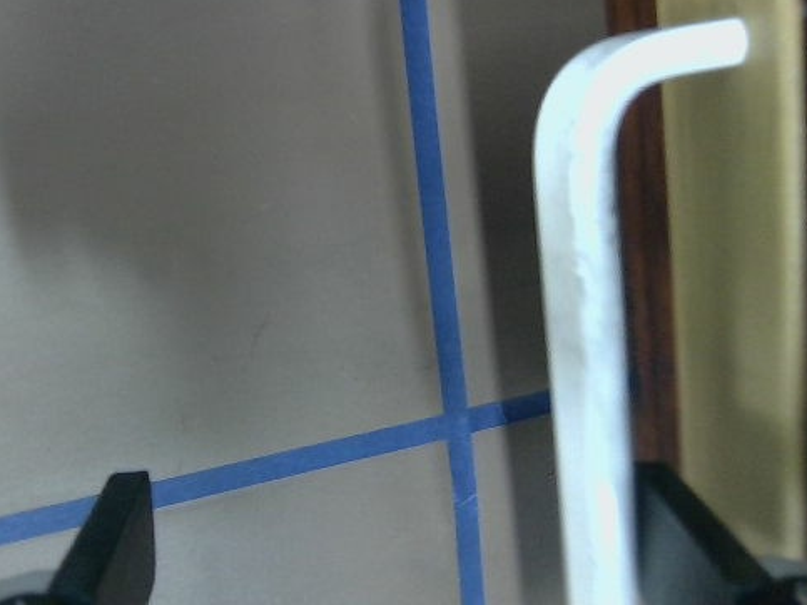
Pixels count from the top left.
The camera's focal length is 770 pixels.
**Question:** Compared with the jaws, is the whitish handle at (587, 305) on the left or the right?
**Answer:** right

